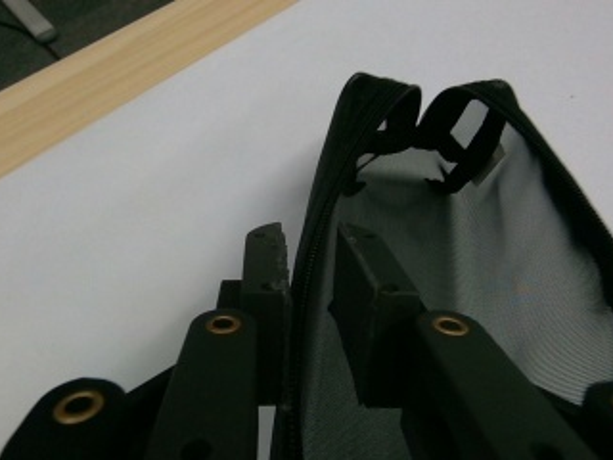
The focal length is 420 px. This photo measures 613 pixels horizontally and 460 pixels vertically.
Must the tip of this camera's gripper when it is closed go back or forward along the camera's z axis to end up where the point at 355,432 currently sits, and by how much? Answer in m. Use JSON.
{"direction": "forward", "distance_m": 0.037}

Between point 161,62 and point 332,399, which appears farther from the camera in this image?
point 161,62

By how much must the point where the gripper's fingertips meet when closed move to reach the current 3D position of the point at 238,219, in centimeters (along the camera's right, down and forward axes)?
(-3.4, -1.3, 8.8)

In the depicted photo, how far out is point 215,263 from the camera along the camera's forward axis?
0.19 metres

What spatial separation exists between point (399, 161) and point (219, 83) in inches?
4.67

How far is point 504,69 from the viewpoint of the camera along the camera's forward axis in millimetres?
257

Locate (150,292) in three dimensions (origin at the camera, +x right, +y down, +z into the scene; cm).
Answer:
(-7.0, 2.8, 18.1)

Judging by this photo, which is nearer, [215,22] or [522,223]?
[522,223]

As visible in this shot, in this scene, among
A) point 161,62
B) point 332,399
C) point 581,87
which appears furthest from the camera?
point 161,62

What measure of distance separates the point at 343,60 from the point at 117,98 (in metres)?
0.15

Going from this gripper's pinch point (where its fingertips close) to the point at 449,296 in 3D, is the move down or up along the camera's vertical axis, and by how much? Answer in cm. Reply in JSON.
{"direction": "down", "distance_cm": 2.1}

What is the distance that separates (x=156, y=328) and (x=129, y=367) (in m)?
0.02

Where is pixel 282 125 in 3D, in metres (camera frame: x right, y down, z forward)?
(-0.014, -0.058, 0.232)

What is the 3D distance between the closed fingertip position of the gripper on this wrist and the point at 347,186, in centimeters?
9.7

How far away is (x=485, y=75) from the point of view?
254mm

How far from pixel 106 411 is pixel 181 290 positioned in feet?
0.43

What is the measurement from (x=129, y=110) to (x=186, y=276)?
0.12m

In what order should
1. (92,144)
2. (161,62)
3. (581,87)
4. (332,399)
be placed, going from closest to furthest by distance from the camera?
(332,399), (92,144), (581,87), (161,62)

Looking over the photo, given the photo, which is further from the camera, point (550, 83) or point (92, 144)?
point (550, 83)

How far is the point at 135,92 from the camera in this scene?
27.6 cm

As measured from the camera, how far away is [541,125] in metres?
0.23

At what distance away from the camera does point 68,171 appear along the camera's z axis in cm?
21.4

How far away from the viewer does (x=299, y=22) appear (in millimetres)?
279

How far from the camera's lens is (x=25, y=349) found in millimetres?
166

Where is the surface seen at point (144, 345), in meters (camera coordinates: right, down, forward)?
(-0.068, 0.049, 0.169)

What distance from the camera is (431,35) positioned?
0.27 metres

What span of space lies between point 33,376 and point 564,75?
318mm
